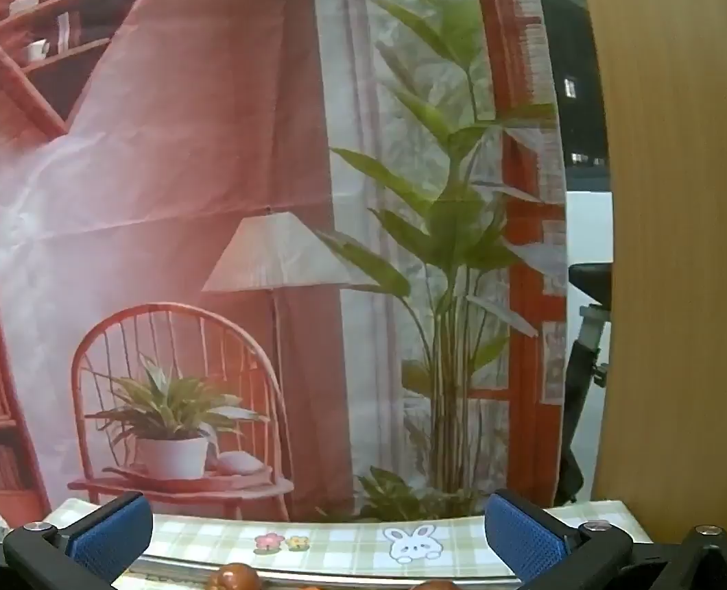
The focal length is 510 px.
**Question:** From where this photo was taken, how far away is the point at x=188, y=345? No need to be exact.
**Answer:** 836 mm

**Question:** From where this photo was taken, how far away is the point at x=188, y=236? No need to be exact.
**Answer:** 809 mm

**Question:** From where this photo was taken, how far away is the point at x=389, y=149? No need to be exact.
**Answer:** 799 mm

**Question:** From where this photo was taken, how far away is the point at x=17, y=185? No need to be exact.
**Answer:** 784 mm

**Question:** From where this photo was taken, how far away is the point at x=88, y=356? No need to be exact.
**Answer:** 833 mm

